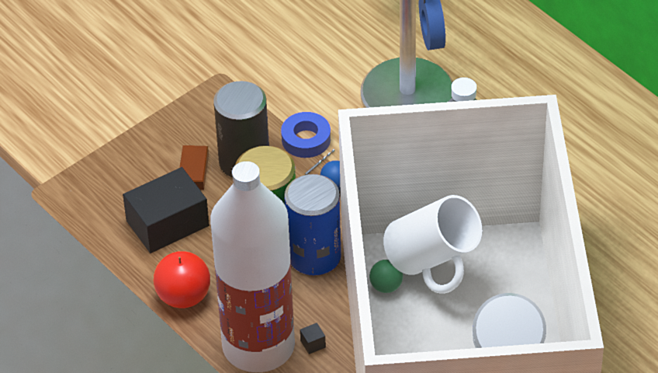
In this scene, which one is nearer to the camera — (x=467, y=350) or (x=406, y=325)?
(x=467, y=350)

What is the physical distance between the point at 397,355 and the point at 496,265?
0.394 meters

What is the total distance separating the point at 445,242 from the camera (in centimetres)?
282.3

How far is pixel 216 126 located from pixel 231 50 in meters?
0.233

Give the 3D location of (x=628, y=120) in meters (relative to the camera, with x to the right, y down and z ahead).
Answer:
(0.390, -0.085, 3.111)

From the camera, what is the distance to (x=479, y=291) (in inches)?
115.10

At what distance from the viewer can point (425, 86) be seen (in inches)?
123.64

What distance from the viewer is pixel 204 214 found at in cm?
298.6

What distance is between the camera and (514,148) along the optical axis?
289.0cm

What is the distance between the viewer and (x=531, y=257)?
2957 millimetres

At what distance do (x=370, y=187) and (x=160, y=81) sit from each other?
401mm

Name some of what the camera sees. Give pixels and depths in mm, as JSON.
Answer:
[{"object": "box", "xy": [166, 210], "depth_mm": 2956}, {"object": "block", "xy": [195, 163], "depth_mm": 3054}]

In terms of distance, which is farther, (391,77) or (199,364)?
(199,364)

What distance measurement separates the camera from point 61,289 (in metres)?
4.082

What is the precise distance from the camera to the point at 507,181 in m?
2.934

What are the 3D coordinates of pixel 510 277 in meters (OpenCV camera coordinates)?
(0.224, 0.111, 2.938)

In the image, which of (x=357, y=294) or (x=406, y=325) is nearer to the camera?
(x=357, y=294)

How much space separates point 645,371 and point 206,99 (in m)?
0.705
